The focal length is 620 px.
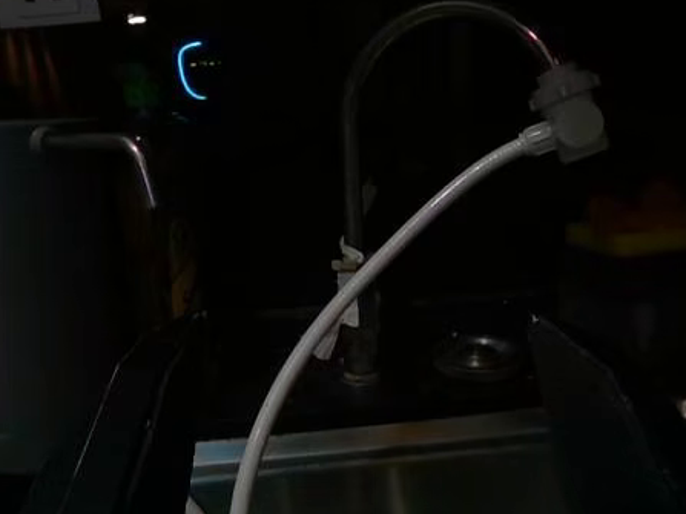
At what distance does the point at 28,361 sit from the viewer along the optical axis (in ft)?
1.35

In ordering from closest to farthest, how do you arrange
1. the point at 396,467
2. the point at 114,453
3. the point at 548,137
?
the point at 114,453 < the point at 548,137 < the point at 396,467

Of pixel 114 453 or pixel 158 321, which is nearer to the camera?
pixel 114 453

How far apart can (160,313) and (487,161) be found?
0.27m

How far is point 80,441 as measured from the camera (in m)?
0.07

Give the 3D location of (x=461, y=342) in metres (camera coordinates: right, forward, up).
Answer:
(0.105, 0.562, -0.076)

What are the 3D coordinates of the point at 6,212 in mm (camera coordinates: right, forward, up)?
(-211, 383, 28)

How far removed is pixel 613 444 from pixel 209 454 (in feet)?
1.44

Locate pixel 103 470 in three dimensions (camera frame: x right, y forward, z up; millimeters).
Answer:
(-26, 67, -23)

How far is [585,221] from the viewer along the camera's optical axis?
0.52 metres

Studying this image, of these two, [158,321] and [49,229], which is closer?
[49,229]

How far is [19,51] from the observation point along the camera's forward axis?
0.50 metres

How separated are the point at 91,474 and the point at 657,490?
6.2cm

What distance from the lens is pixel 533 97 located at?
1.348ft

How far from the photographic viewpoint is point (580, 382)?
0.09 m

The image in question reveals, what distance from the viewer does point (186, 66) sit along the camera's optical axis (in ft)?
1.71

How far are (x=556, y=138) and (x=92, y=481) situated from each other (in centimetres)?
36.9

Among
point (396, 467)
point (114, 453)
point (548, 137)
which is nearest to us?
point (114, 453)

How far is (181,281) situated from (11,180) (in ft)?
0.49

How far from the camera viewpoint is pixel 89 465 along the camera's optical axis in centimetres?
6.7

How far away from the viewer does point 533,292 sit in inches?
23.66

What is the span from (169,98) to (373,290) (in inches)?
8.73
